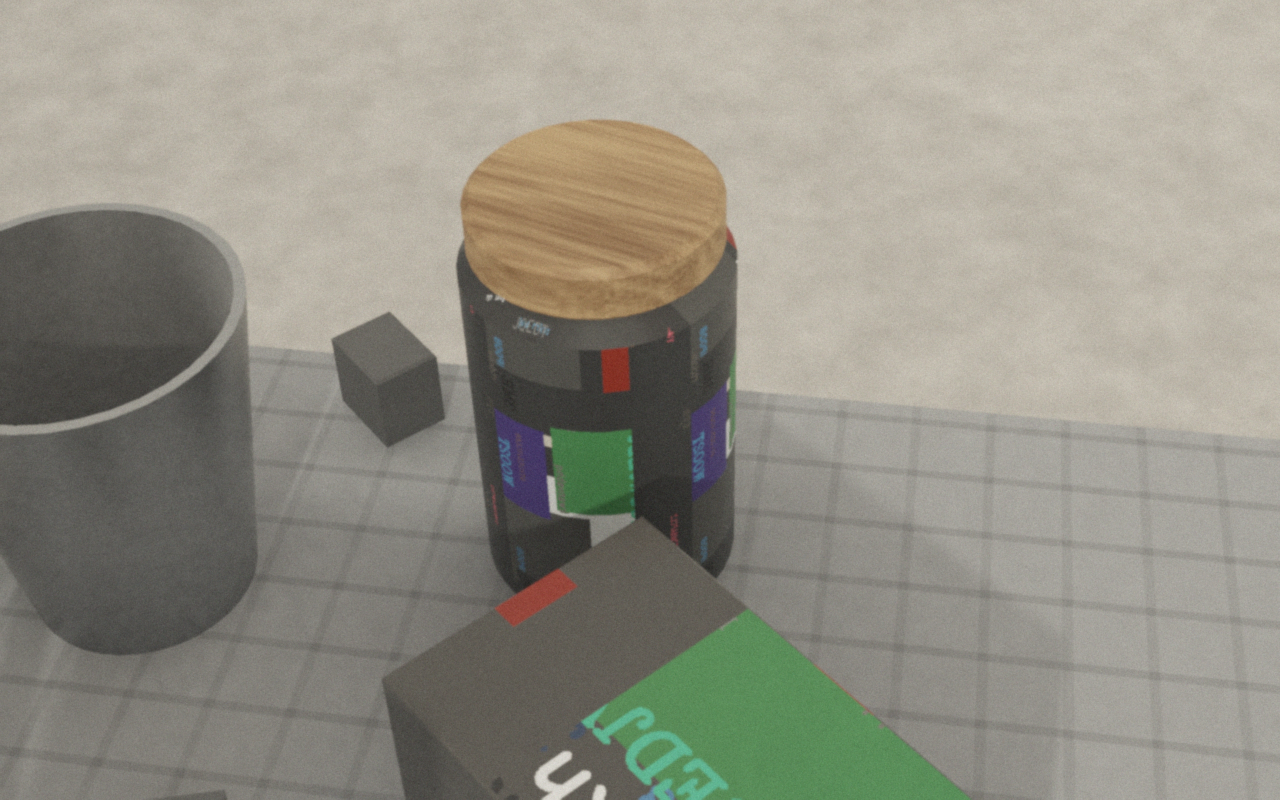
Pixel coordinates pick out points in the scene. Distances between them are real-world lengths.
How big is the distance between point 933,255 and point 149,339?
119.5 centimetres

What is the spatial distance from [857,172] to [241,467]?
4.278 ft

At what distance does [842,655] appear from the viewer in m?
0.47

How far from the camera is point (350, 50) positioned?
1891 mm

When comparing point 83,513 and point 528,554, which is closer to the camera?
point 83,513

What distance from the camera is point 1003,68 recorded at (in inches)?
72.15

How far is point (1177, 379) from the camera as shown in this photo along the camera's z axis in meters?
1.48

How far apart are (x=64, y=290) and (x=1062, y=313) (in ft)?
3.90

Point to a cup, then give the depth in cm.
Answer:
(143, 473), 42.7 cm

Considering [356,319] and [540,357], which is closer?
[540,357]

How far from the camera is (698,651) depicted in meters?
0.38

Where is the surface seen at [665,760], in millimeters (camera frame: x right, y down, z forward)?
(5, 72, 357)

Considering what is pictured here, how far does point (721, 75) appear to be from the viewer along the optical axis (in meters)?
1.84

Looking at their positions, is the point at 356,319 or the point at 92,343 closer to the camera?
the point at 92,343

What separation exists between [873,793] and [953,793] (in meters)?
0.01

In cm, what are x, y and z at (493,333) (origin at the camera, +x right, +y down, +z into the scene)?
(-3.4, -1.5, 41.8)

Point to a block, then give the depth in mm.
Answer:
[388, 378], 518 mm

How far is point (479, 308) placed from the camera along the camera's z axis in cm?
41.9

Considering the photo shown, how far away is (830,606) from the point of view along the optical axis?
0.48 metres
